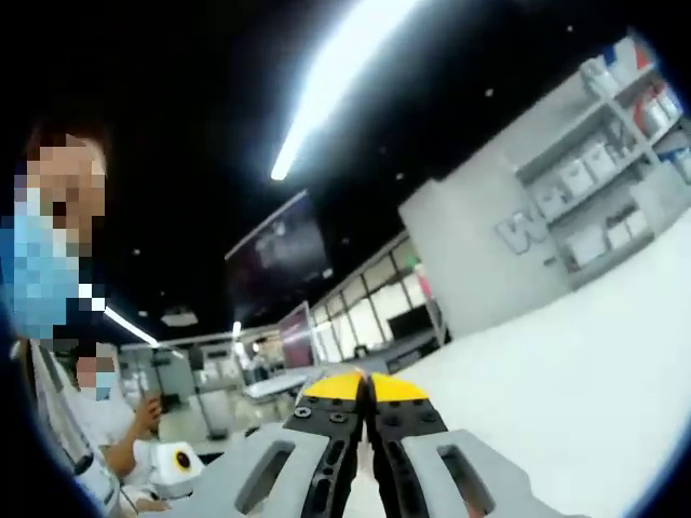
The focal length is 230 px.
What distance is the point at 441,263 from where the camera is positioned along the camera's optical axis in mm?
2965

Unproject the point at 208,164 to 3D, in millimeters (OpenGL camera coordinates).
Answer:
(-1534, 1062, -1782)

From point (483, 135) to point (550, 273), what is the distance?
1.88 meters

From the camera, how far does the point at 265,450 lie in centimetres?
4.4

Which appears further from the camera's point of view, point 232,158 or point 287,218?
point 232,158

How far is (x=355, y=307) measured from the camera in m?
5.31

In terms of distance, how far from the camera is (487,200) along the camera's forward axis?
2449 mm

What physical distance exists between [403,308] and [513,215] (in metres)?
2.69

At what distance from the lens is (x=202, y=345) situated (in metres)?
4.98

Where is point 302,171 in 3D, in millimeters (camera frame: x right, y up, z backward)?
(-644, 1104, -2367)

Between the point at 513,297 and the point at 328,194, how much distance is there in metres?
2.63

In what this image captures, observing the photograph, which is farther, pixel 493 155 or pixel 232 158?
pixel 493 155

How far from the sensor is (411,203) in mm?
3264

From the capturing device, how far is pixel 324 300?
19.740 feet

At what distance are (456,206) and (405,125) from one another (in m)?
1.26

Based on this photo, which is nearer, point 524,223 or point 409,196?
point 524,223

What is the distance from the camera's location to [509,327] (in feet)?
2.74

